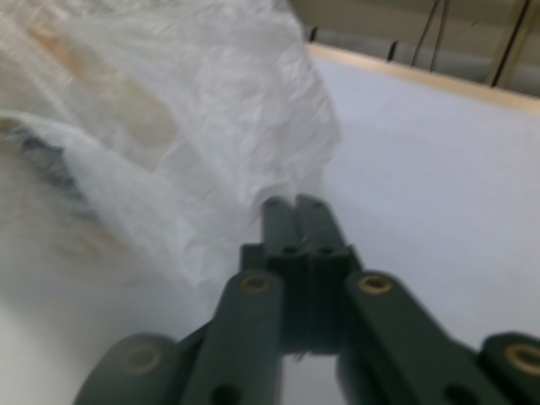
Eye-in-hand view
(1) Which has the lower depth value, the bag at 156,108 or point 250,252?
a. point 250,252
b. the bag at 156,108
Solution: a
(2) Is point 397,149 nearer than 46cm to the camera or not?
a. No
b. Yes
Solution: b
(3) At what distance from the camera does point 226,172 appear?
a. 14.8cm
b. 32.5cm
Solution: a
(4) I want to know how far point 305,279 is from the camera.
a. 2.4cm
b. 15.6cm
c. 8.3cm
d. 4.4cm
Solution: c
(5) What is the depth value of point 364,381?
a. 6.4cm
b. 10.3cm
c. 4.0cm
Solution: a
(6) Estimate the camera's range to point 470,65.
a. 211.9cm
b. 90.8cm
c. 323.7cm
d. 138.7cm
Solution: d
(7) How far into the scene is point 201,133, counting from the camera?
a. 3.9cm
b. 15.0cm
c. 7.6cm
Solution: b
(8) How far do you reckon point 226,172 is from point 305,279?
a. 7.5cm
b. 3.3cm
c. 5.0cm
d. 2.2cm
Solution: a
